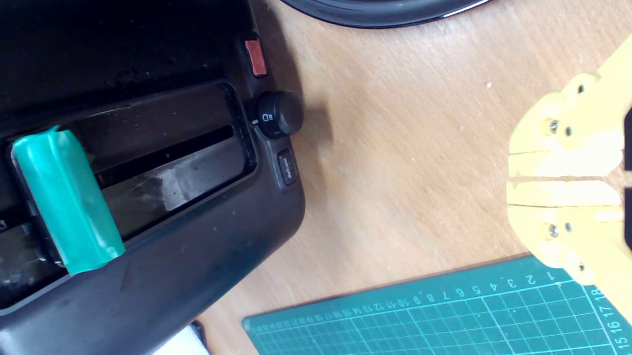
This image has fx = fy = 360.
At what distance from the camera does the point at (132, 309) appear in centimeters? 19.6
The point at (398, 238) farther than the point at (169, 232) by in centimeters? 11.4
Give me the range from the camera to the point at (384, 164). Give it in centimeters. 31.3
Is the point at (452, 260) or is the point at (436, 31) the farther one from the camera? point at (452, 260)
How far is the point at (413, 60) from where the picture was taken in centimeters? 27.0
